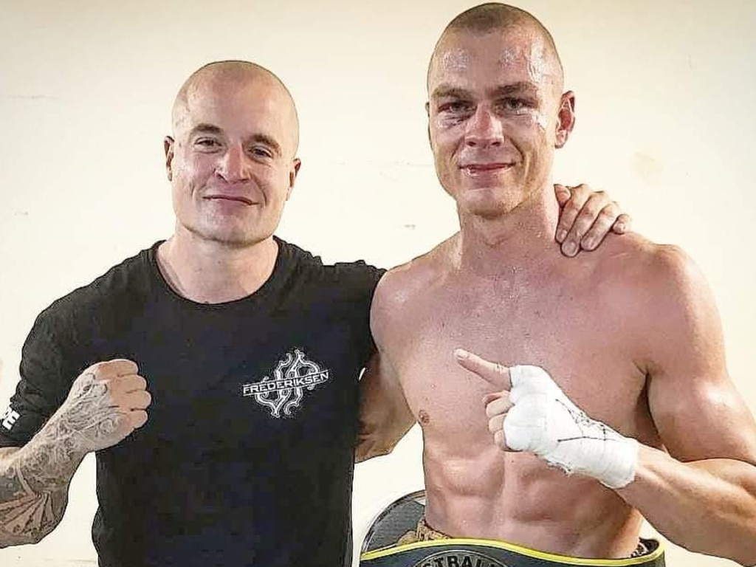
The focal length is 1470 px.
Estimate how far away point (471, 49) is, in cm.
193.9
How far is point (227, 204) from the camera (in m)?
2.058
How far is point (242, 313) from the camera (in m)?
2.101
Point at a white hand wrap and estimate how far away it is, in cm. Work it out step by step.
Pixel: (564, 431)
Edge pixels: (509, 391), (632, 479)
Size in the image = sqrt((632 - 509)**2 + (479 - 391)**2) = 151 px
True size ~ 17.0 cm
Depth = focal length * true size / size in the image = 1470 * 17.0 / 151 = 165.5 cm
